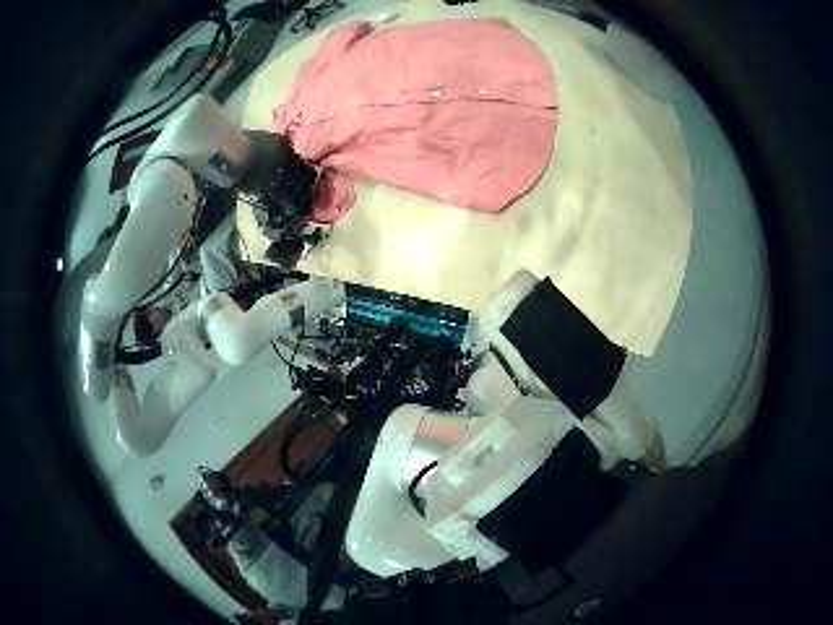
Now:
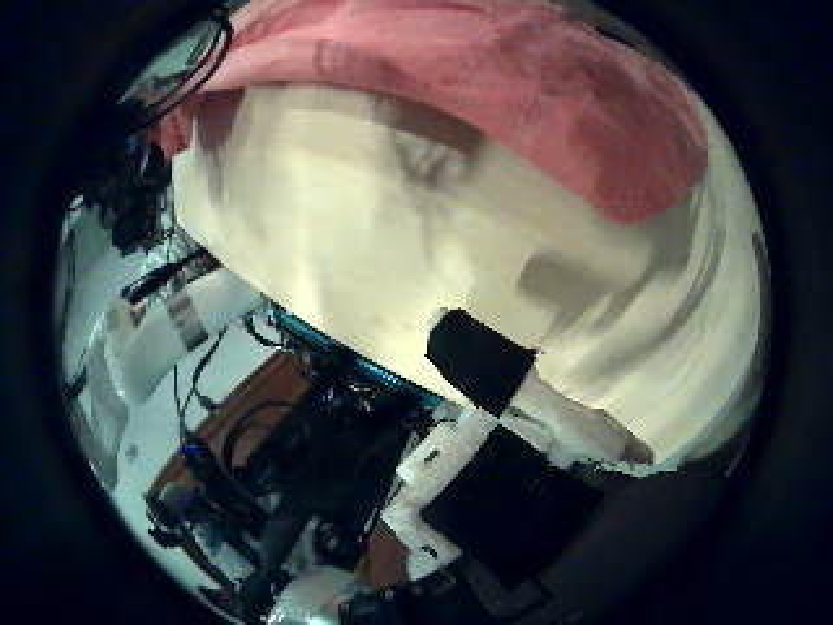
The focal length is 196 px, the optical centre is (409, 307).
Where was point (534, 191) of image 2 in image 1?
[472, 213]
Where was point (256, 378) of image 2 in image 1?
[292, 409]
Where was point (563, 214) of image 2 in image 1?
[482, 217]
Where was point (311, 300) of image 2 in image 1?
[393, 274]
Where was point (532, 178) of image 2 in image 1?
[470, 210]
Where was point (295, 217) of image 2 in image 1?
[389, 235]
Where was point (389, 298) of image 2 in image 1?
[433, 260]
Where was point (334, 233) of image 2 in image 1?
[409, 239]
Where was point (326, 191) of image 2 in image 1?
[405, 224]
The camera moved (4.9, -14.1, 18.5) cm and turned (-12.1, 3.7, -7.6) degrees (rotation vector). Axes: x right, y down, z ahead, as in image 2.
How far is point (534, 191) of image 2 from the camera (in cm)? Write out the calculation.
Match in image 1: (472, 213)
Lens distortion: too large to triangulate
Depth: about 6.8 cm
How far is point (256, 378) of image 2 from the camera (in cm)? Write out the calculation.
Match in image 1: (292, 409)
Lens distortion: too large to triangulate
Depth: about 118.1 cm
